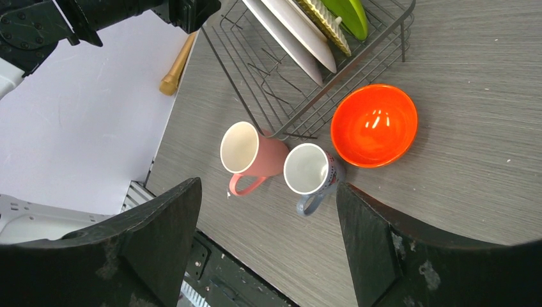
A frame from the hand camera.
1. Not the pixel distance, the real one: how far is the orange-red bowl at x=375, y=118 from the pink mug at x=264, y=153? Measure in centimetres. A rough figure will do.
17
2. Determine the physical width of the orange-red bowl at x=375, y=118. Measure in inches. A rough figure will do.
4
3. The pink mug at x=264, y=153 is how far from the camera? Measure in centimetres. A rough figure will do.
42
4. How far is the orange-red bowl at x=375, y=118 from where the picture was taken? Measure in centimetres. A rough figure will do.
38
